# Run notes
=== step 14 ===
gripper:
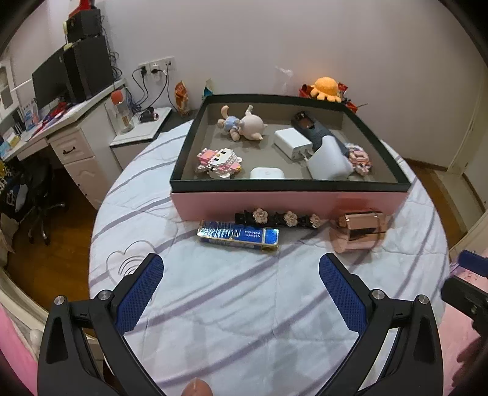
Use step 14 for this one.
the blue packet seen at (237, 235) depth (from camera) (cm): 17.8
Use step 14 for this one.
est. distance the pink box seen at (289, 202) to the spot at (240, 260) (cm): 7.3
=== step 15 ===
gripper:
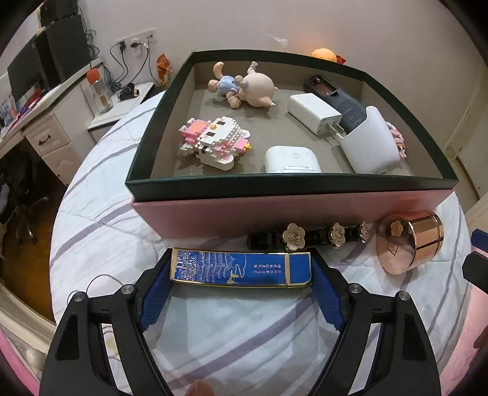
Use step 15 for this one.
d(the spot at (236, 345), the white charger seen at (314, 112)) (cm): 20.2
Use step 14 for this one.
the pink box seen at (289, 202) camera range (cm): 17.8
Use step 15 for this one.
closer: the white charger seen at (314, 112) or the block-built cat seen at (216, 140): block-built cat
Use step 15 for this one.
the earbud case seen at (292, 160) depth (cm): 12.8
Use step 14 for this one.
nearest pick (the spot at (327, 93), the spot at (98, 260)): spot at (98, 260)
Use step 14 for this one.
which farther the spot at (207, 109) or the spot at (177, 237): spot at (207, 109)
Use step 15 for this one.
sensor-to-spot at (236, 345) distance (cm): 8.4
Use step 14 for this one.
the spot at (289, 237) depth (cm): 18.8
